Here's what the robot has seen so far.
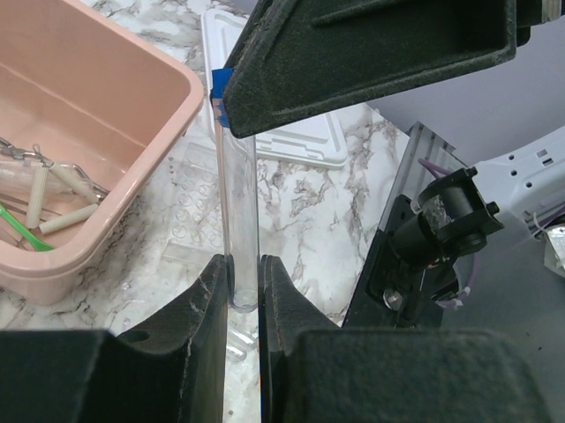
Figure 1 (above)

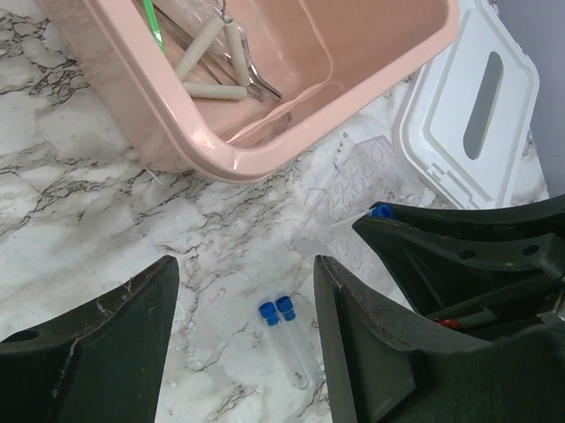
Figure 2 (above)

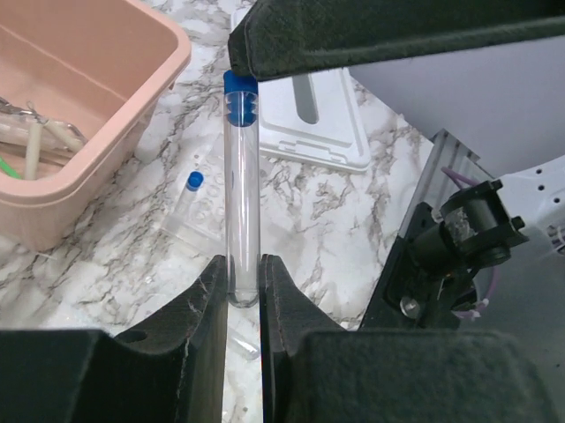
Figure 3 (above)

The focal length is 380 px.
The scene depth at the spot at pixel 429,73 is 68.5 centimetres.
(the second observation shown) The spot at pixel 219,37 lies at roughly 27.9 centimetres from the camera.
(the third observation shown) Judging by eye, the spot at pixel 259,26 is 8.5 centimetres from the camera.
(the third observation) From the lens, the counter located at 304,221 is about 48.2 centimetres away.
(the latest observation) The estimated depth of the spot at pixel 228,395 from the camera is 34.2 centimetres.
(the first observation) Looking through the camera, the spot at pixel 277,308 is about 9.0 centimetres away.
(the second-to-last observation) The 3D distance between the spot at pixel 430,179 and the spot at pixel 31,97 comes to 38.6 centimetres.
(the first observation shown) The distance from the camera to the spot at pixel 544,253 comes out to 71.4 centimetres.
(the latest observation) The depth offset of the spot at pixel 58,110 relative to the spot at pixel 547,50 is -19.0 centimetres.
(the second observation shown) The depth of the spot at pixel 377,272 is 39.3 centimetres.
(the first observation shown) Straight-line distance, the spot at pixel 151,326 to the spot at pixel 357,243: 45.4 centimetres.
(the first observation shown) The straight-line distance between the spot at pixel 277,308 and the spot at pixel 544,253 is 79.0 centimetres.
